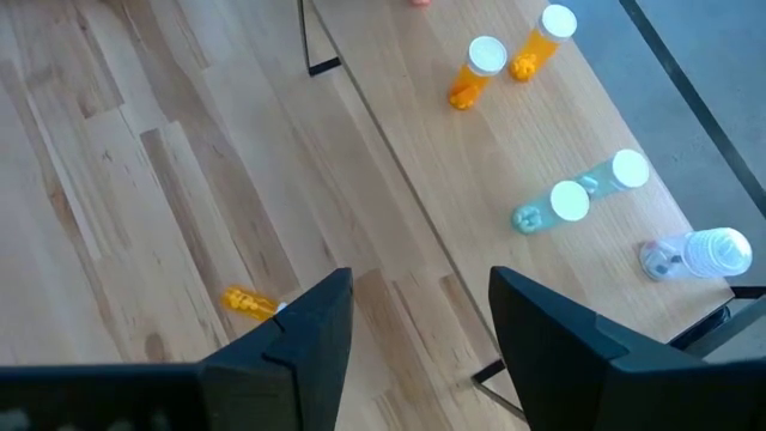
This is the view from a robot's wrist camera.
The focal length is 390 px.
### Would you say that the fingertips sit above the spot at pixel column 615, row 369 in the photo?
yes

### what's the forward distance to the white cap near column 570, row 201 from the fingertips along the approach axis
13.4cm

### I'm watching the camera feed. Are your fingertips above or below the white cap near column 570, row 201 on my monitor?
below

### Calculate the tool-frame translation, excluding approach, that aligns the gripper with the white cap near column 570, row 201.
10.2cm right; 2.1cm down

